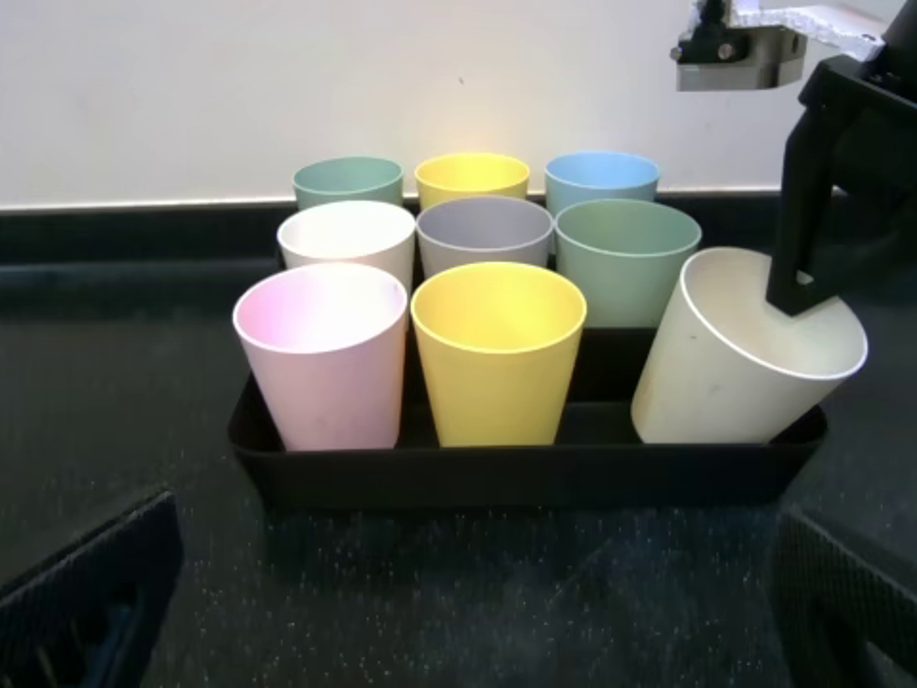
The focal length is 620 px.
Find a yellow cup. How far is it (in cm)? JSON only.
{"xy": [499, 312], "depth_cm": 33.7}
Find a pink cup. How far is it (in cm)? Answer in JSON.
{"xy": [321, 318], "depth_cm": 33.0}
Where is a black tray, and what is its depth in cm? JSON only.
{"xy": [597, 469], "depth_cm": 28.6}
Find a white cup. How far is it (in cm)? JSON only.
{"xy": [346, 230], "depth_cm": 39.7}
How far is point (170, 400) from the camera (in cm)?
38.9
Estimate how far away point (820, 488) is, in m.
0.311
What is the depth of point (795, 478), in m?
0.318
